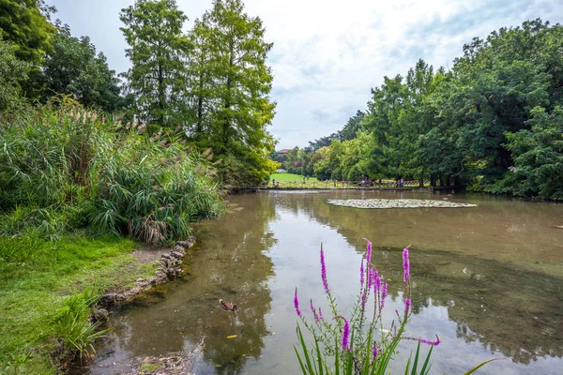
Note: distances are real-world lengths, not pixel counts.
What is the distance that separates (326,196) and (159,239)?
18483mm

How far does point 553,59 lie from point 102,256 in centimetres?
2755

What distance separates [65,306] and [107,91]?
20.5 m

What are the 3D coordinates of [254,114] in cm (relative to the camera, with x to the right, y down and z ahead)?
(-189, -515, 2259)

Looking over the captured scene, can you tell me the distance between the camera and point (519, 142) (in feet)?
66.8

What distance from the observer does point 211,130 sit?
23391mm

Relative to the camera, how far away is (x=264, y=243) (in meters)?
8.36

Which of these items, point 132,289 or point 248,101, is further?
point 248,101

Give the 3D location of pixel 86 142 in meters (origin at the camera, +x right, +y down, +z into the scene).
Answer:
(-4.32, -1.01, 7.08)

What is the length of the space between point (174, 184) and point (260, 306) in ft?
12.9

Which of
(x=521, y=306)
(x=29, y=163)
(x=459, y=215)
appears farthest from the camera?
(x=459, y=215)

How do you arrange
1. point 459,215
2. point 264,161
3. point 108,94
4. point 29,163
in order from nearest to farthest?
1. point 29,163
2. point 459,215
3. point 108,94
4. point 264,161

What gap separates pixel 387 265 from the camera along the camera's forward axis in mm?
6262

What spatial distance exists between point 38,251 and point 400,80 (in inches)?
1336

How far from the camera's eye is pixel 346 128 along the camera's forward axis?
2995 inches

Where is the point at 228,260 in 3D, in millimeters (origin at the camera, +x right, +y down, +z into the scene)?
(-1108, 1519, 6668)

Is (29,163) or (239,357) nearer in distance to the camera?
(239,357)

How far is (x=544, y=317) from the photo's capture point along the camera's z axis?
4.04 meters

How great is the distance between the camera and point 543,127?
1938cm

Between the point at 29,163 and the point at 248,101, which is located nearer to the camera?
the point at 29,163

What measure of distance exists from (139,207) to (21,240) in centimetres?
207

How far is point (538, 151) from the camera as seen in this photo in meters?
18.4

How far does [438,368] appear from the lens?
3.06 m
